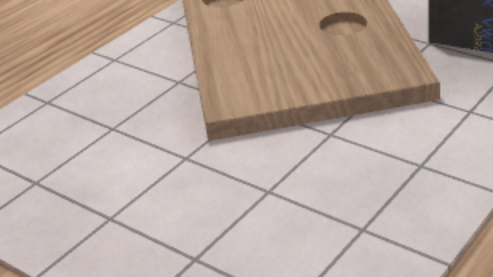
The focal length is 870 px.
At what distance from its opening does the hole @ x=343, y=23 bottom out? 6 millimeters.
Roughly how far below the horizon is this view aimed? 35°.
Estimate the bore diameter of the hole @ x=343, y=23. 27 millimeters.
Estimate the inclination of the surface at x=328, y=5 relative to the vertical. 89°.
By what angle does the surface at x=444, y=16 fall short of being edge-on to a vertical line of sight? 0°.
